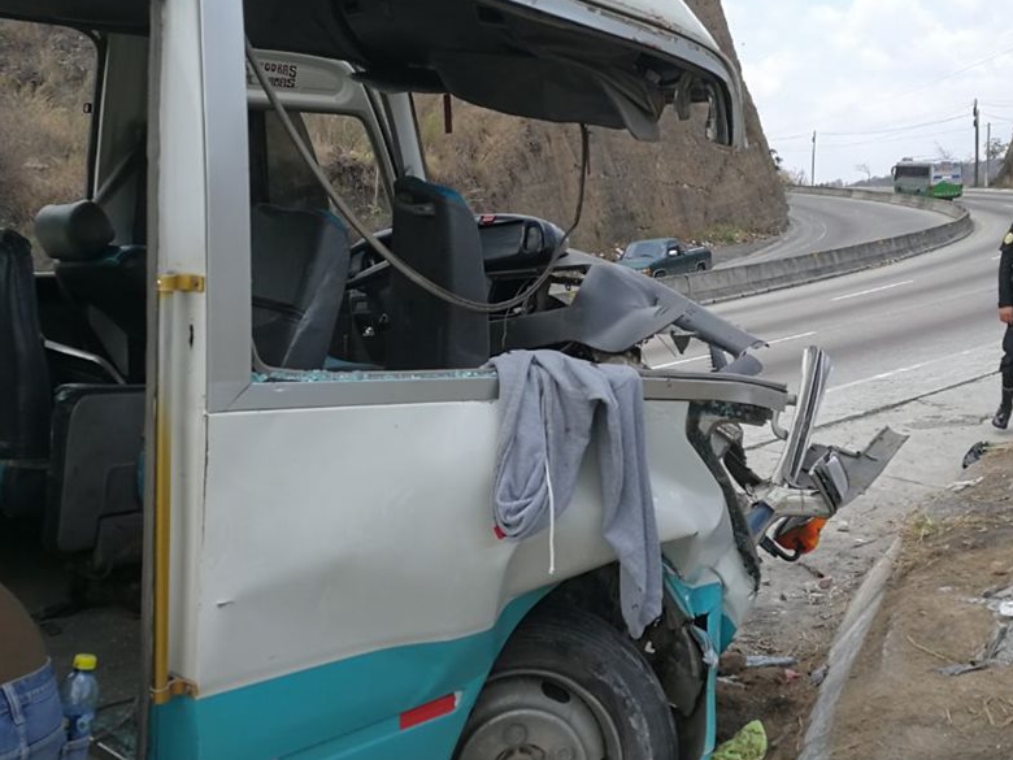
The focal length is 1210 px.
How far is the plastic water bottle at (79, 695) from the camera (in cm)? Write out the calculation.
Edge pixels: (81, 653), (81, 739)
Actual span ≈ 14.7 cm
Apparent span = 739 - 653 = 86 px
Depth = focal length × actual span / apparent span = 1210 × 14.7 / 86 = 206.8 cm
